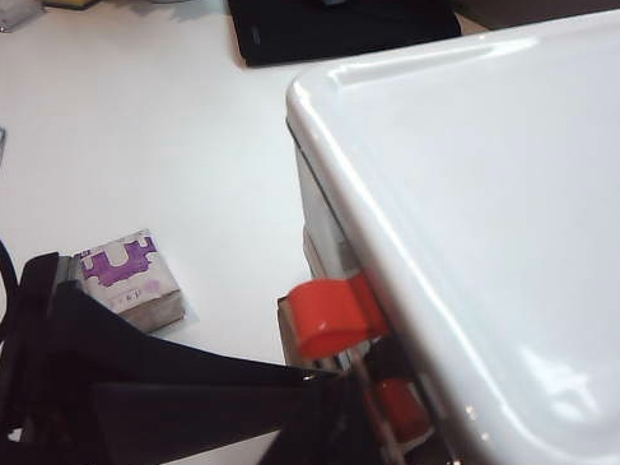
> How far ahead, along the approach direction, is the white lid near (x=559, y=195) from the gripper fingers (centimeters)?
4.1 cm
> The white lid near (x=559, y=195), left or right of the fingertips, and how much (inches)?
Right by 1.7 in
